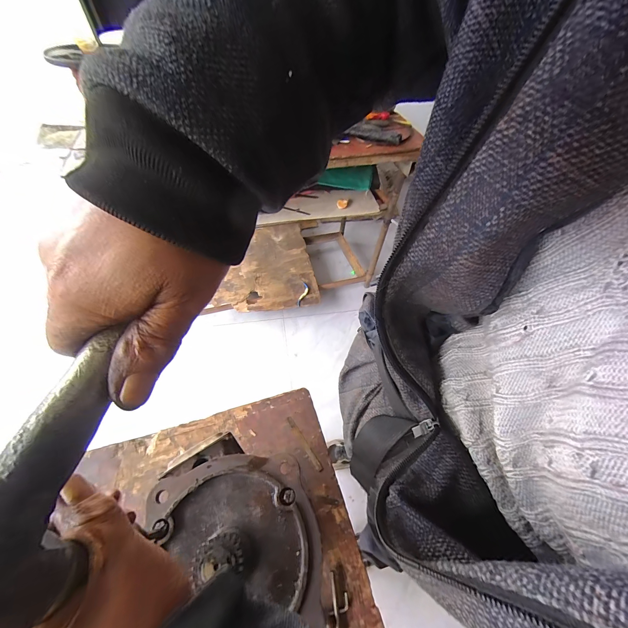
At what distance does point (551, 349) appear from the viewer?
150 millimetres

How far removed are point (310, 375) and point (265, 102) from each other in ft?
4.723

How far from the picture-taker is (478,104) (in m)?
0.153

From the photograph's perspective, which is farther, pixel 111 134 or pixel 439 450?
pixel 439 450

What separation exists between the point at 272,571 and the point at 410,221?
39.0cm

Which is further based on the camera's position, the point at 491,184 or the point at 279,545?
the point at 279,545

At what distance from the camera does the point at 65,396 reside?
124 mm

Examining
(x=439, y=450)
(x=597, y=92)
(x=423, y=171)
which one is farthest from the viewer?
(x=439, y=450)

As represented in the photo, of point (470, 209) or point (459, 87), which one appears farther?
point (459, 87)

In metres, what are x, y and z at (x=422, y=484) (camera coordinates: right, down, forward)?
(0.073, 0.115, 0.190)

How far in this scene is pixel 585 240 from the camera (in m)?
0.138

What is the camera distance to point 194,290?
0.448 ft

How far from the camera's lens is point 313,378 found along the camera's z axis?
58.62 inches

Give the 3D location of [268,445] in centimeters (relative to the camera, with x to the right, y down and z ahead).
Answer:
(-10.8, 31.5, 67.5)

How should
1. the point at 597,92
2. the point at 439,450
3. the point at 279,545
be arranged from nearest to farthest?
1. the point at 597,92
2. the point at 439,450
3. the point at 279,545

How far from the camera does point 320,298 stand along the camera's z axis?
1640 millimetres

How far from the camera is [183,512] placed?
0.347 m

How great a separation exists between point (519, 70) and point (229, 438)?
489mm

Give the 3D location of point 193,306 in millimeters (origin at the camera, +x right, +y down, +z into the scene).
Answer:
(-60, -4, 140)

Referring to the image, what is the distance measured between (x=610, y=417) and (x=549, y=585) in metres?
0.075

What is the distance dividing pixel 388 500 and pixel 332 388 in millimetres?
1293

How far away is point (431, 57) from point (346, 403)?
35.4 cm

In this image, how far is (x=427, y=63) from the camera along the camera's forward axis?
0.679 ft
